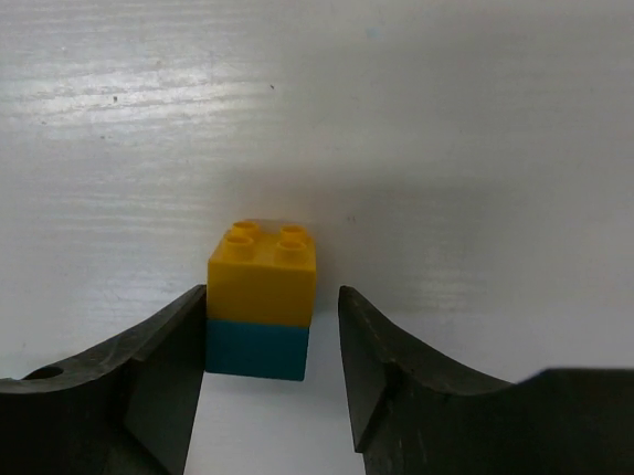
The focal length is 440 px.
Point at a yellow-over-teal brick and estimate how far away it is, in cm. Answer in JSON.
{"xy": [261, 299], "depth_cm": 12.6}
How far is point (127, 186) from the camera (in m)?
0.148
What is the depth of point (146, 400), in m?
0.084
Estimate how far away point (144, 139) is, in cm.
14.3
